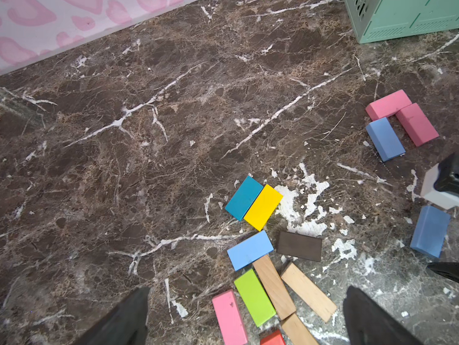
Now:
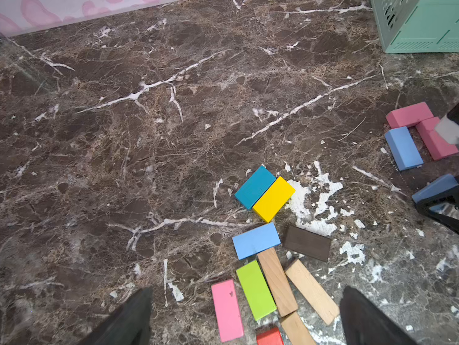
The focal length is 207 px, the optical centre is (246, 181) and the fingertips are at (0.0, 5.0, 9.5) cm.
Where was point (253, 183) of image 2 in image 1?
[242, 193]
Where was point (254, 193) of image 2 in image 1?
[244, 203]
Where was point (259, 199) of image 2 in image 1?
[249, 209]
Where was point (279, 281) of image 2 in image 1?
[276, 286]
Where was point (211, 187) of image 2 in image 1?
[202, 203]
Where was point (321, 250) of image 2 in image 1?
[313, 251]
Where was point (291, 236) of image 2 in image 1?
[283, 241]
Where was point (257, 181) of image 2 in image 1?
[245, 191]
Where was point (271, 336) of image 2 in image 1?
[273, 339]
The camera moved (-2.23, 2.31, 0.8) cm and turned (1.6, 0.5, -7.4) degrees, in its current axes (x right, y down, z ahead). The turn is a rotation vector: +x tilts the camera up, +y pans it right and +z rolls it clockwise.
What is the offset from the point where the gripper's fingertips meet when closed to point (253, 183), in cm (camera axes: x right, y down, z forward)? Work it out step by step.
Match in image 1: (242, 193)
Lens distortion: small
Corrected for the turn = (242, 193) rotated by (-1.6, -0.5, 7.4) degrees = (238, 198)
Disparity in x = 238 - 253 = -15 px
Pixels from centre = 238 - 246 = -8 px
Depth = (focal length * move right - pixels from centre * move ahead) / disparity = (207 * (-2.23) - (-8) * 0.8) / (-15) = (-461.61 - (-6.4)) / (-15) = -455.21 / (-15) = 30.3 cm
Right of the camera = (x - centre x) * depth / focal length = (253 - 246) * 30.3 / 207 = 1.0 cm
Down from the camera = (y - centre y) * depth / focal length = (183 - 181) * 30.3 / 207 = 0.3 cm
From the fingertips = (right, down, depth) - fingertips = (1.0, 0.3, 30.3) - (0.0, 5.0, 9.5) = (1.0, -4.7, 20.8) cm
Between the fingers? no
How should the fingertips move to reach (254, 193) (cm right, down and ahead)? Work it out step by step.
Match in image 1: (244, 203)
Lens distortion: small
Corrected for the turn = (244, 203) rotated by (-1.6, -0.5, 7.4) degrees = (239, 208)
Disparity in x = 239 - 254 = -15 px
Pixels from centre = 239 - 246 = -7 px
Depth = (focal length * move right - pixels from centre * move ahead) / disparity = (207 * (-2.23) - (-7) * 0.8) / (-15) = (-461.61 - (-5.6)) / (-15) = -456.01 / (-15) = 30.4 cm
Right of the camera = (x - centre x) * depth / focal length = (254 - 246) * 30.4 / 207 = 1.2 cm
Down from the camera = (y - centre y) * depth / focal length = (193 - 181) * 30.4 / 207 = 1.8 cm
From the fingertips = (right, down, depth) - fingertips = (1.2, 1.8, 30.4) - (0.0, 5.0, 9.5) = (1.2, -3.2, 20.9) cm
Between the fingers? no
